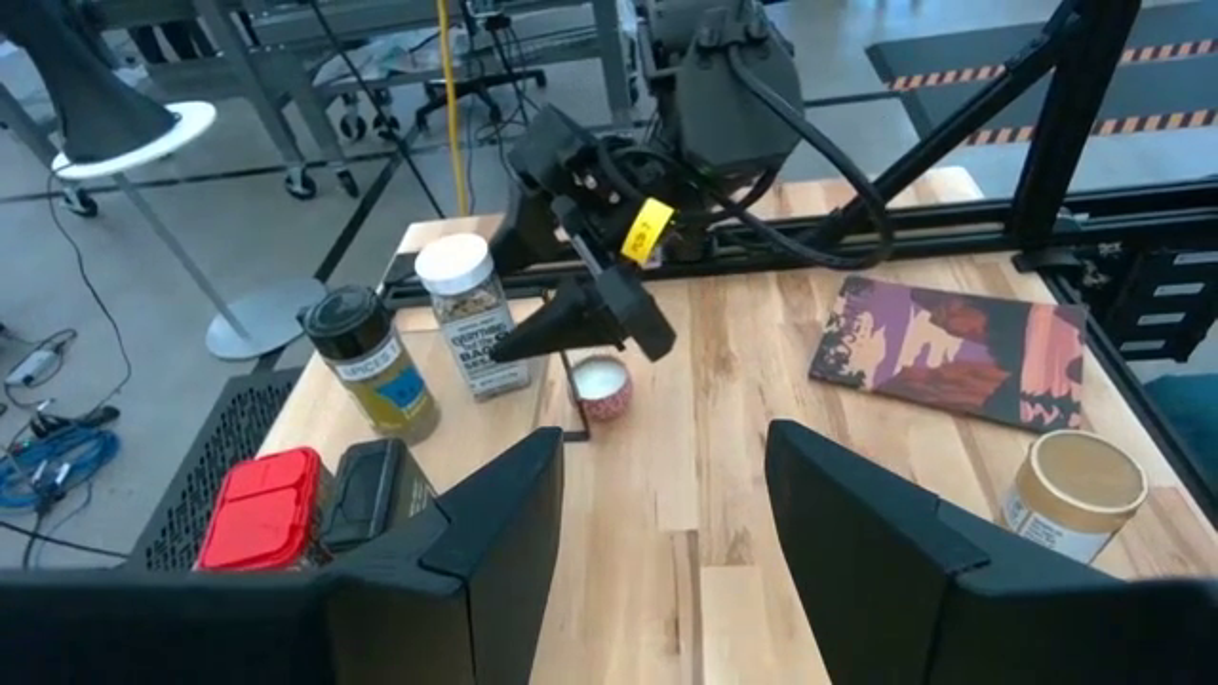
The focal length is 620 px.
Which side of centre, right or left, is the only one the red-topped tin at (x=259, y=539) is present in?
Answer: Left
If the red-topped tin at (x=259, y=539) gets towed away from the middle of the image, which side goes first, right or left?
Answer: Left
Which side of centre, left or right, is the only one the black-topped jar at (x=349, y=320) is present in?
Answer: Left
